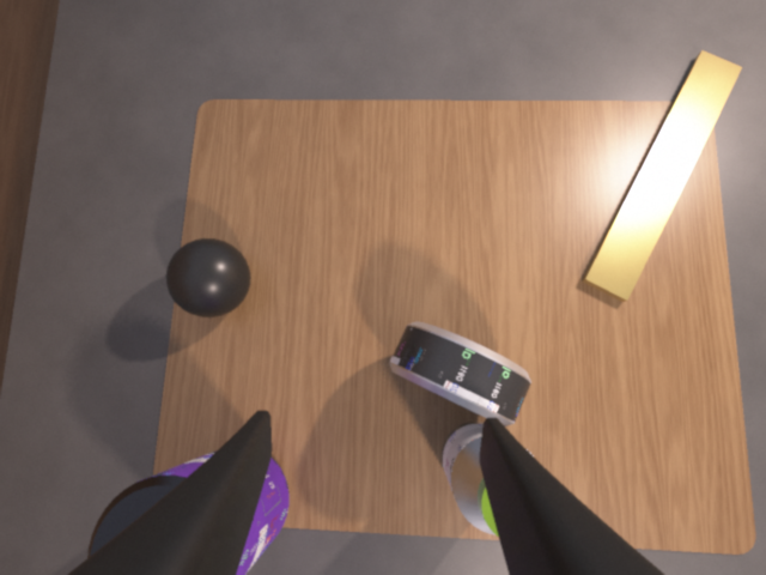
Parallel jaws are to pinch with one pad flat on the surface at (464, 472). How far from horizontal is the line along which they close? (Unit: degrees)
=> 23 degrees.
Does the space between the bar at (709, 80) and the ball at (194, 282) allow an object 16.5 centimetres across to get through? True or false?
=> True.
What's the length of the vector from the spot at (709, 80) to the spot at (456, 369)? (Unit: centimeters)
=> 31.5 centimetres.
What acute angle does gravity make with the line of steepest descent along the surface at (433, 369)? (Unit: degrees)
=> 67 degrees.
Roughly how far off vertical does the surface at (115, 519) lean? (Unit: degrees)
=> 90 degrees.
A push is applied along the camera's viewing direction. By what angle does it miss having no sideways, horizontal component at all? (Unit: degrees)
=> 11 degrees.
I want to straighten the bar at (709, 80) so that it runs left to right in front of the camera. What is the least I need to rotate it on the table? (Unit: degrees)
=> 60 degrees.
